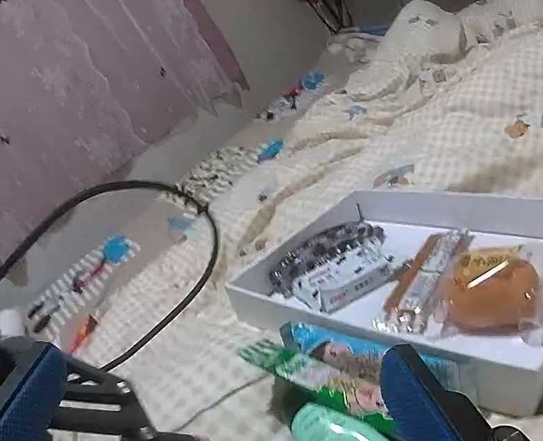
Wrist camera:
As far as I can tell, the shallow white cardboard box located at (521, 385) is 0.18 meters from the camera.
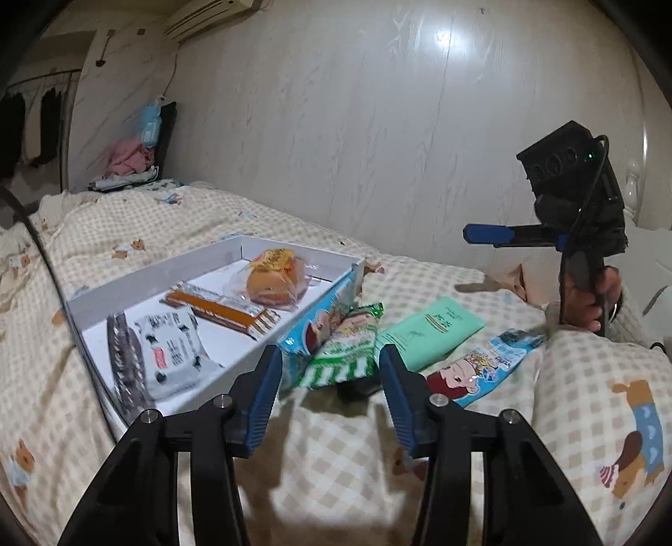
As far as I can tell, the blue snack pack located at (319, 319) is 0.18 meters from the camera.
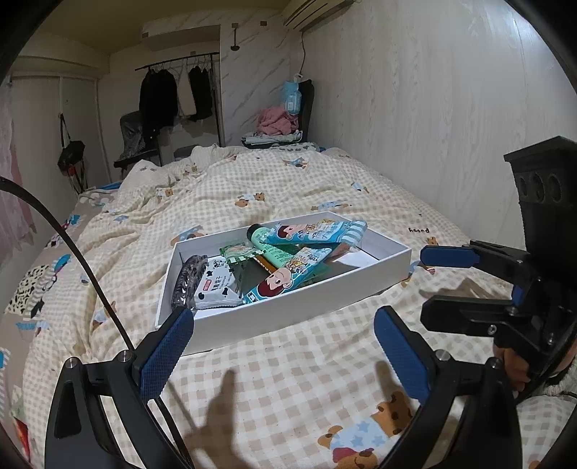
As far as I can tell, the dark patterned hair clip located at (188, 281) is 0.22 meters from the camera.
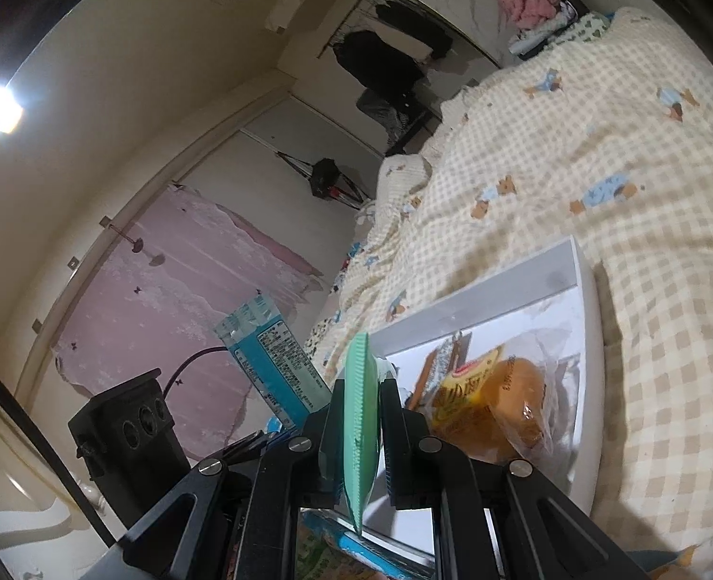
As far as I can tell, the green tube located at (360, 414) is 0.09 meters from the camera.
